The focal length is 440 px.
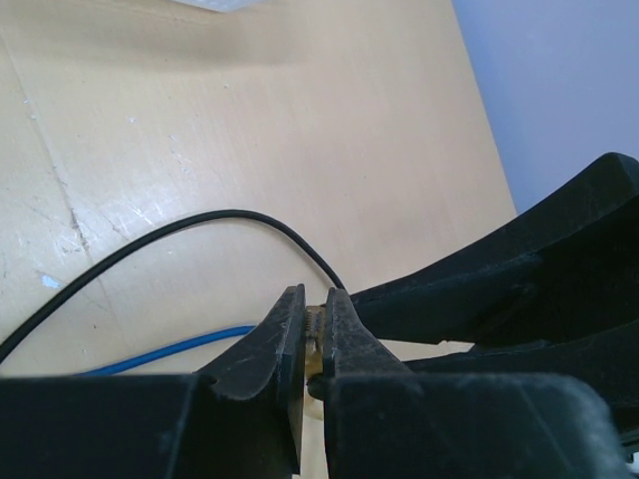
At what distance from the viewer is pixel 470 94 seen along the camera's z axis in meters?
0.636

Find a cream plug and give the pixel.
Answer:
[313, 337]

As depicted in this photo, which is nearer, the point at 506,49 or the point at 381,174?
the point at 381,174

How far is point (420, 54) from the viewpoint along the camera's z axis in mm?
557

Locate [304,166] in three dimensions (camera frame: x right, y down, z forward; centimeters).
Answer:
(-1.3, -6.3, 38.4)

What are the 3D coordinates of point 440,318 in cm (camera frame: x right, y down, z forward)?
(4.8, 3.1, 17.0)

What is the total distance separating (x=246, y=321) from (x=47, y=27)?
0.221 metres

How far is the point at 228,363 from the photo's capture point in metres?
0.084

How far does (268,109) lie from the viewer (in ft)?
1.207

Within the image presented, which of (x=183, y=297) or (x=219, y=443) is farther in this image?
(x=183, y=297)

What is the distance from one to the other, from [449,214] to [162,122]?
1.177 feet

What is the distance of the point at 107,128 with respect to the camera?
10.91 inches

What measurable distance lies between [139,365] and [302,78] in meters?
0.278

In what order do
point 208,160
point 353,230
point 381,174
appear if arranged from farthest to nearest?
1. point 381,174
2. point 353,230
3. point 208,160

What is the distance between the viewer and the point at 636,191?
0.121 m

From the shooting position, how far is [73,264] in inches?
9.88

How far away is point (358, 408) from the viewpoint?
3.2 centimetres

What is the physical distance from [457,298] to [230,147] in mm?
233
